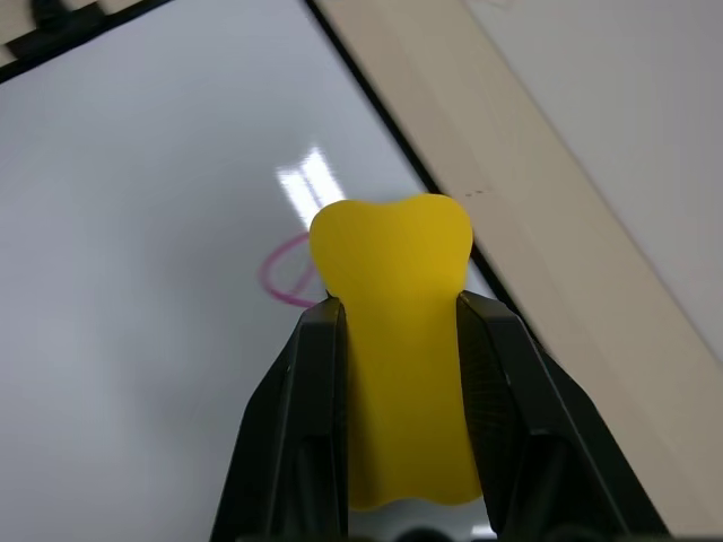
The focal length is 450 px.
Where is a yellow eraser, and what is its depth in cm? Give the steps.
Pixel: (398, 338)
Edge pixels: (389, 203), (404, 499)
Apparent size = √((404 - 389)² + (499 - 203)²) = 296 px
Real size ≈ 6.1 cm
Depth = focal length · real size / apparent size = 450 · 6.1 / 296 = 9.3 cm
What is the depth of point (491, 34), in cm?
14.6
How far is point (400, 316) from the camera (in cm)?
9.4
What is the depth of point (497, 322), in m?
0.08
